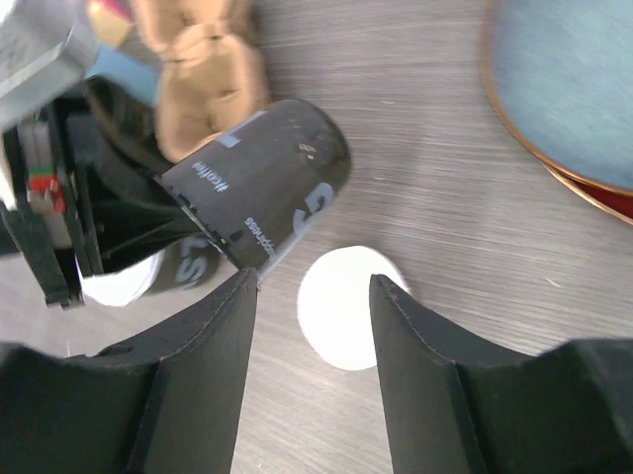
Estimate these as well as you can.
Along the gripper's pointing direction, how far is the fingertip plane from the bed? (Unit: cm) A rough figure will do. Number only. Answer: Not found.
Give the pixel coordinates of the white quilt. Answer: Not in the image.
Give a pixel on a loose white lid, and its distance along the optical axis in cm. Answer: (341, 307), 31cm
